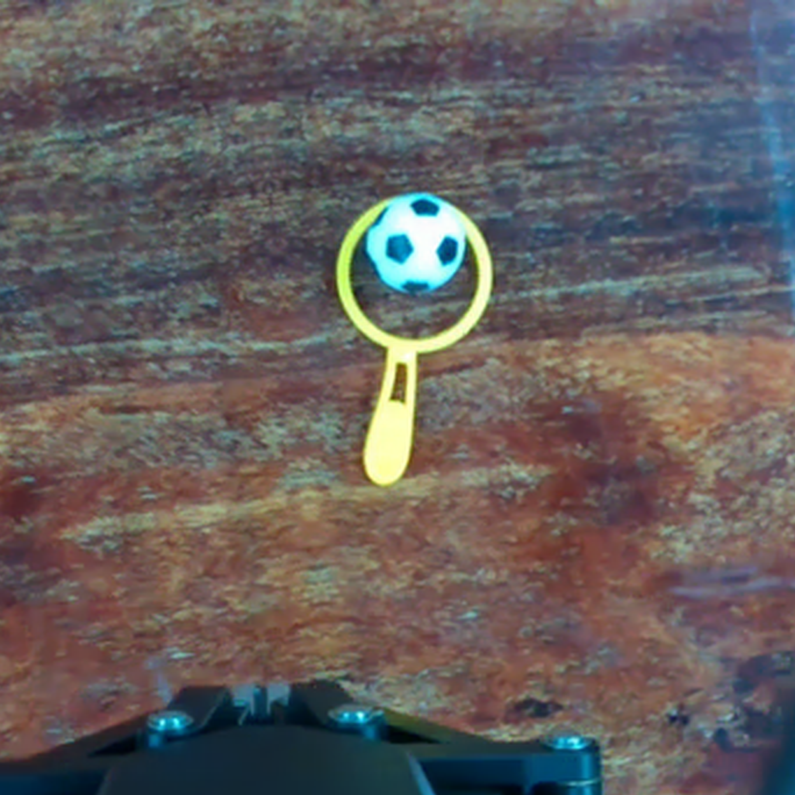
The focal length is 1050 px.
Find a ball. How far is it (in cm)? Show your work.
Pixel: (417, 233)
Endpoints: (389, 284), (447, 203)
Span in the image = sqrt((447 - 389)^2 + (284 - 203)^2) = 100 px
Physical span: about 3.5 cm
Depth = focal length * physical span / span in the image = 1050 * 3.5 / 100 = 36.8 cm
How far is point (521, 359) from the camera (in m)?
0.400
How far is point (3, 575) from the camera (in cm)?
38.5
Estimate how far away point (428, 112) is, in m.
0.402
